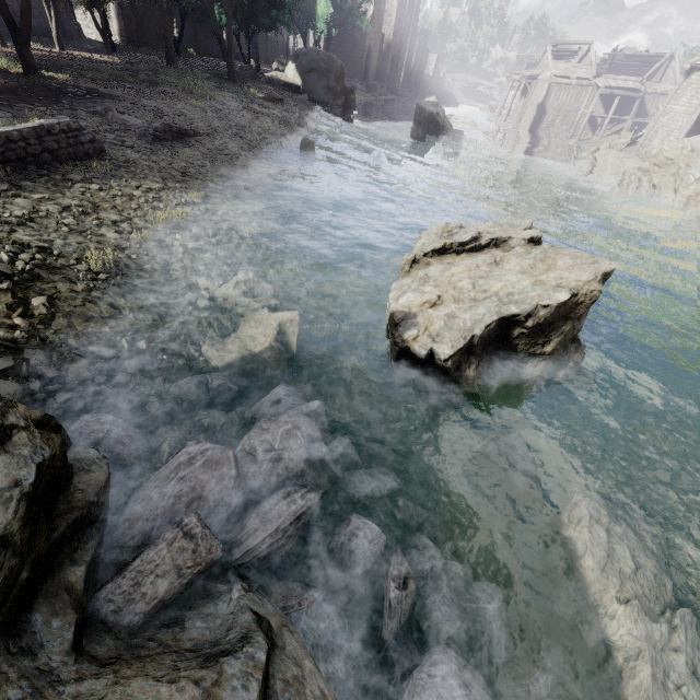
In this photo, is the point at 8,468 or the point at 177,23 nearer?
the point at 8,468

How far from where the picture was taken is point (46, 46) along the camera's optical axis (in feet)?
67.5

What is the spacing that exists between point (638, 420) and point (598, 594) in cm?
400

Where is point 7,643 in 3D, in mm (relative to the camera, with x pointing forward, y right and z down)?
(1984, -1944, 1665)

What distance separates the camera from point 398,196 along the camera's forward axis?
1436cm

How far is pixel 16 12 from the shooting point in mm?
22641

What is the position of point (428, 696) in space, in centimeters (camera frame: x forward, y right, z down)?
(261, 58, 258)

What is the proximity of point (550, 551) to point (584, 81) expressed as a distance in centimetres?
5511

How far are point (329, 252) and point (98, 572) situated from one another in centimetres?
735

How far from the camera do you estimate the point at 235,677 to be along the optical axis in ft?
6.47

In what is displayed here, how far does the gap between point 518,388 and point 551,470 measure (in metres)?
1.29

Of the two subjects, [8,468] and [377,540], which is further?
[377,540]

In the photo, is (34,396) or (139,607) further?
(34,396)

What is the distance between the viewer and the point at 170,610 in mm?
2539

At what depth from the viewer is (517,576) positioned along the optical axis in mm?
3963

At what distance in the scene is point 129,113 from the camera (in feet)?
34.7

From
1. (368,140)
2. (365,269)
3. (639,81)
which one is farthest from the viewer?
(639,81)

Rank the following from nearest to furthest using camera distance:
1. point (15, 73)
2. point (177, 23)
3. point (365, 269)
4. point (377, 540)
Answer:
point (377, 540)
point (365, 269)
point (15, 73)
point (177, 23)

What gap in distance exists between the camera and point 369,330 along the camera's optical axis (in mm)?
6914

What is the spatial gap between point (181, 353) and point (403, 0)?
234 feet

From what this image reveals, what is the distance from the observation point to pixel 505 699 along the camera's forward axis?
3.09m

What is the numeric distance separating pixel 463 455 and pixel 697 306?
11.7 m

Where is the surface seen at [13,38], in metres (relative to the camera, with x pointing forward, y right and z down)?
(10.20, -9.80, -9.07)
